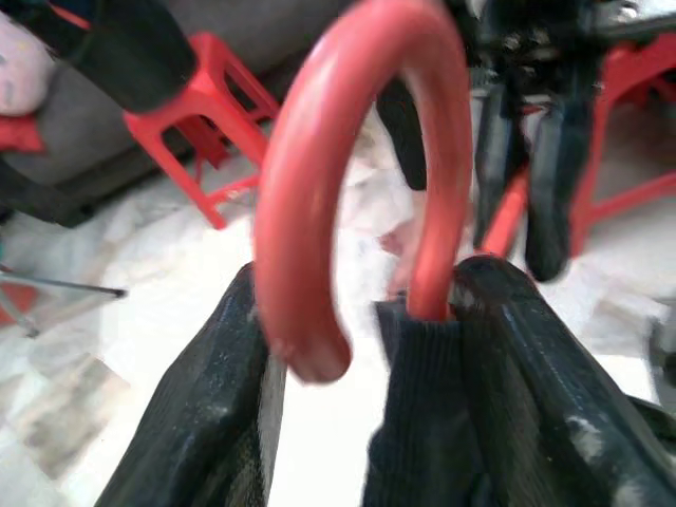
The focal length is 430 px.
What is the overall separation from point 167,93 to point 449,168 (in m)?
1.059

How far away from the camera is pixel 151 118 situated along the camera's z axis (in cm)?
104.0

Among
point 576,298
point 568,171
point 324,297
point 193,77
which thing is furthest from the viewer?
point 193,77

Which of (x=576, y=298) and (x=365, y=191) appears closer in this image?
(x=576, y=298)

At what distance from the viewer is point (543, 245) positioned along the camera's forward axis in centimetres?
15.4

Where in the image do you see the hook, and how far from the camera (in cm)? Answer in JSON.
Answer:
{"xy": [299, 190], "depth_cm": 5.7}

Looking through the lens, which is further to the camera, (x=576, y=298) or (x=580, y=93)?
(x=576, y=298)

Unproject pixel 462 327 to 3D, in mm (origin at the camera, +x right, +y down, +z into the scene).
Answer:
(24, 15, 85)

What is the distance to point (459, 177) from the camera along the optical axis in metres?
0.078

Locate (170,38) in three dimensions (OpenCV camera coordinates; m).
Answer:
(-0.378, -0.473, 0.944)

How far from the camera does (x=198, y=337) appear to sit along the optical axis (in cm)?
6.9

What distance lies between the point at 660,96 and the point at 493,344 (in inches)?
45.43

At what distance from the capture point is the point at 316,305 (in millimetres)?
61

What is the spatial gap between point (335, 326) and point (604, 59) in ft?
0.545

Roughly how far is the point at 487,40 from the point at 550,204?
7.3cm

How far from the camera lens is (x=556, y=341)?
63 mm

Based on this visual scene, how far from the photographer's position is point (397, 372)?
0.086 metres

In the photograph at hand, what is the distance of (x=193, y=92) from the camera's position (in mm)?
1014
